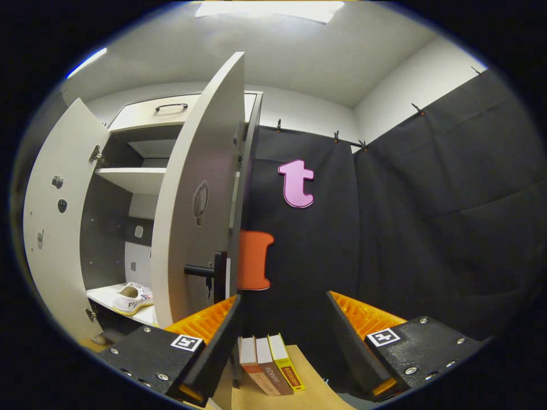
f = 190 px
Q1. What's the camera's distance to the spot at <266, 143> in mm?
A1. 986 mm

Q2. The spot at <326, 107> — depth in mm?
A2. 1745 mm

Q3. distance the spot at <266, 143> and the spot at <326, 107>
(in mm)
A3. 1322 mm

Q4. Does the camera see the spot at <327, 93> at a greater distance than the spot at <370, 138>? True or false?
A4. true

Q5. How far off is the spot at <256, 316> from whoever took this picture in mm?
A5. 695 mm

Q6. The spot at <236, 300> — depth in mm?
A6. 137 mm

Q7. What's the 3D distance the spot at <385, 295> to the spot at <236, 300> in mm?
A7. 794 mm

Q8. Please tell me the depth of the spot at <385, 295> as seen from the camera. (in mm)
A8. 603 mm

